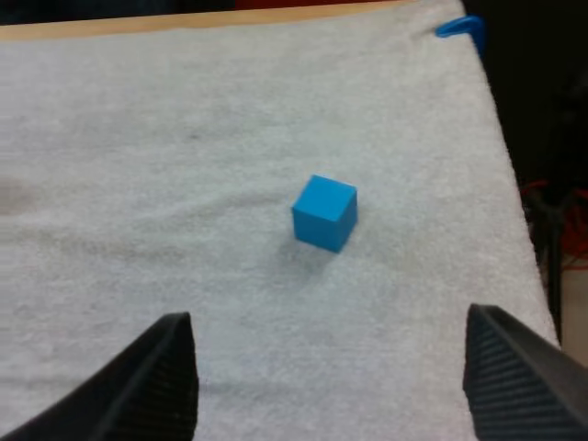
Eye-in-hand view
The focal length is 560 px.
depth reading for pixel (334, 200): 44 centimetres
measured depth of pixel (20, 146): 57 centimetres
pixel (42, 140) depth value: 57 centimetres
